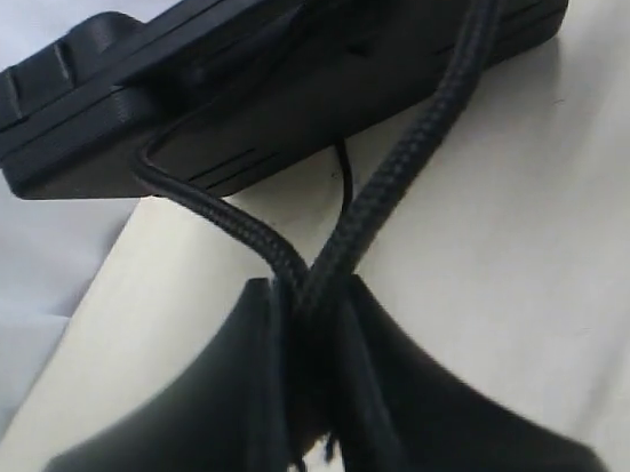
[request] distance camera the spot at pixel x=246, y=16
Round it. Don't use digits.
[reply] twenty-one centimetres
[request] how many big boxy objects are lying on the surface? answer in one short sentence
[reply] there's one big boxy object on the surface.
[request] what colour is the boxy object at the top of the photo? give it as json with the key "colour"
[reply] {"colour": "black"}
[request] farther from camera: the spot at pixel x=595, y=336 or the spot at pixel x=149, y=33?
[reply] the spot at pixel x=595, y=336
[request] how far away is the black case seen at x=284, y=71 from the camera in this shot
Round it. Don't use digits.
[reply] twenty-five centimetres
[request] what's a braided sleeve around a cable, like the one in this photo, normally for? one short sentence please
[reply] it protects the cable and keeps wires bundled together.
[request] Which object lies further away from the lens, the spot at pixel x=22, y=106 or the spot at pixel x=234, y=15?
[reply] the spot at pixel x=22, y=106
